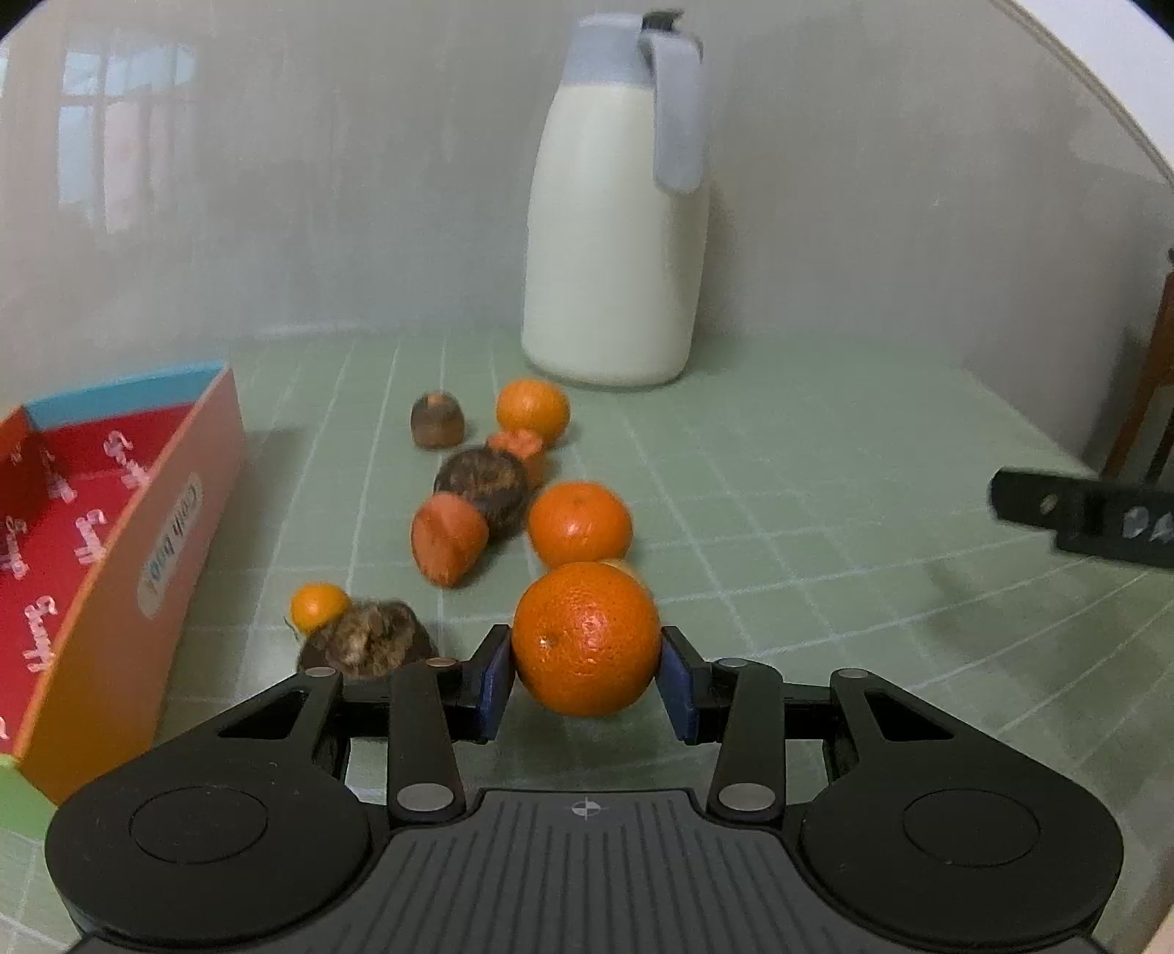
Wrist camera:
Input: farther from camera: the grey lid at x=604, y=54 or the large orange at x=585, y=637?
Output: The grey lid
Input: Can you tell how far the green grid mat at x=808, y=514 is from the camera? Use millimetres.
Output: ~274mm
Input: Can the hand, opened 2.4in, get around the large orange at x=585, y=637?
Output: Yes
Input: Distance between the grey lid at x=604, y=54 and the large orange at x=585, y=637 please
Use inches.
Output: ~13.5in
